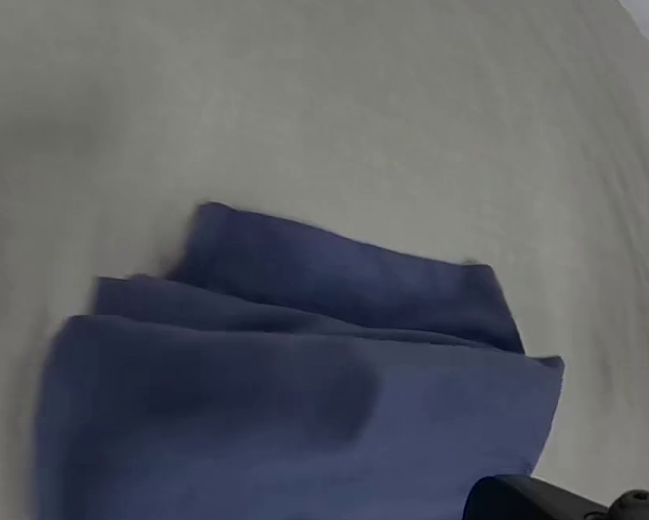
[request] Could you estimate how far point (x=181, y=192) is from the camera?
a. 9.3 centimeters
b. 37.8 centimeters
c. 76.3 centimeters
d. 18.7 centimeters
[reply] d
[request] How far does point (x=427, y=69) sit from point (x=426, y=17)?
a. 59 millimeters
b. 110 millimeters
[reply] a
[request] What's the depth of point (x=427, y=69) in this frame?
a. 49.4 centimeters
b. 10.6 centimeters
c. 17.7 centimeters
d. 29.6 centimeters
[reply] d
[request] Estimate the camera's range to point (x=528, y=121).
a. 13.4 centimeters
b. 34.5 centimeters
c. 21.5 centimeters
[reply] b
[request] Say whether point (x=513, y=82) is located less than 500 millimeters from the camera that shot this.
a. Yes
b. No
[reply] a
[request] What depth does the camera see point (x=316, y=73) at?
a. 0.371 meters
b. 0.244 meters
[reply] b
